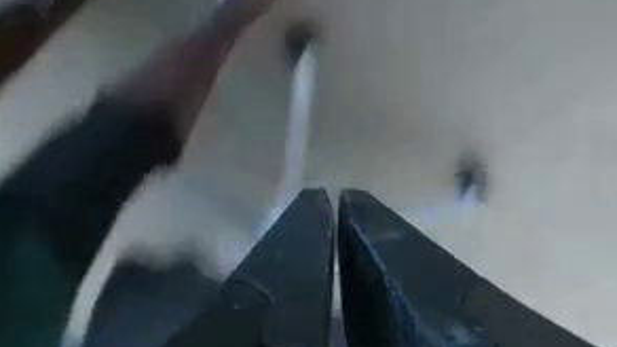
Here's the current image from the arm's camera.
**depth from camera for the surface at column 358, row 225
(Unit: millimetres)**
~93mm

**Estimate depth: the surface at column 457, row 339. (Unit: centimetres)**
~6.6cm

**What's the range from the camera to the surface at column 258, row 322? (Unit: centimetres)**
~6.7cm

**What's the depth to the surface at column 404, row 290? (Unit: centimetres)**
~7.6cm

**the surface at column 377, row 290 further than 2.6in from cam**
yes

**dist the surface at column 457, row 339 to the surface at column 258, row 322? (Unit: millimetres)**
~19mm

